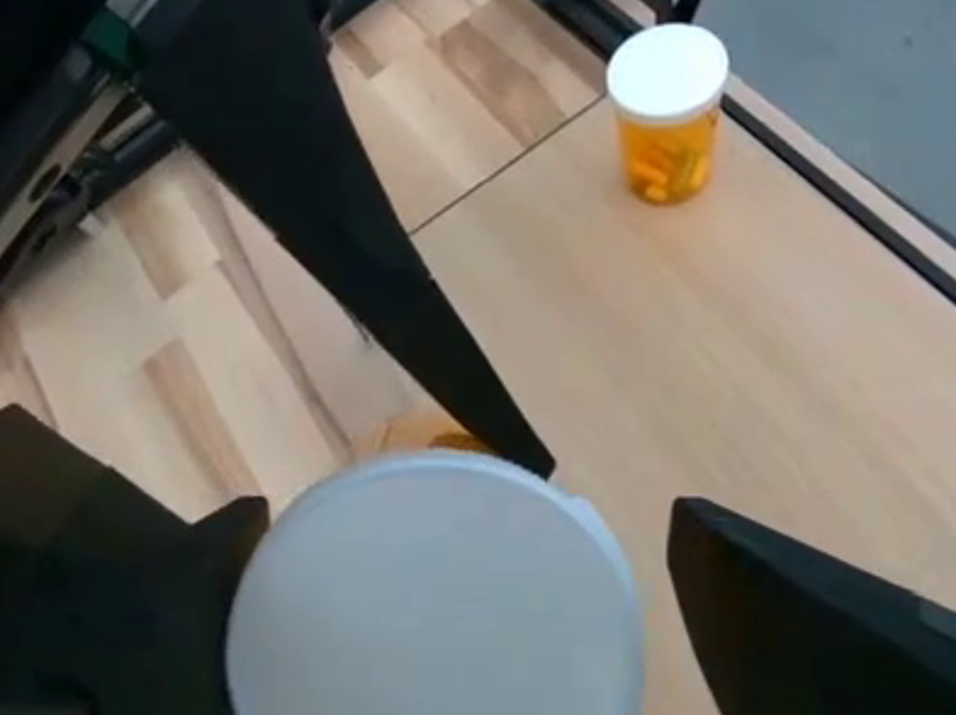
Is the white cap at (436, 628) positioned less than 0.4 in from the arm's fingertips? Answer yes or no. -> No
